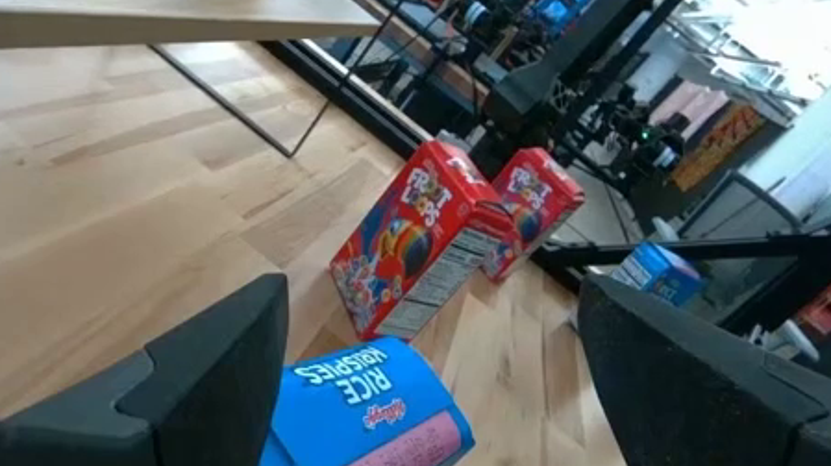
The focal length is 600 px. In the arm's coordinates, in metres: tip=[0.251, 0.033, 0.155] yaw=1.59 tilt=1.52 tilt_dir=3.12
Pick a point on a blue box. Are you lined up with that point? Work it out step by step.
Blue box: pixel (367, 415)
Going straight down, the gripper lands at: (307, 460)
Gap right in the image ≈ 0.013 m
Gap up in the image ≈ 0.020 m
Image right, in the arm's axes = (cos(yaw), sin(yaw)) = (cos(1.59), sin(1.59)) = (-0.019, 1.000)
Image up, in the arm's axes = (-sin(yaw), cos(yaw)) = (-1.000, -0.019)
Move = gap right × image right + gap up × image up = 0.013 × (-0.019, 1.000) + 0.020 × (-1.000, -0.019) = (-0.020, 0.013) m
New position = tip + move = (0.251, 0.033) + (-0.020, 0.013) = (0.231, 0.046) m
Length of the move = √((-0.020)² + 0.013²) = 0.024 m
Lined up (within 0.02 m)? 0.024 ≥ 0.02, so no
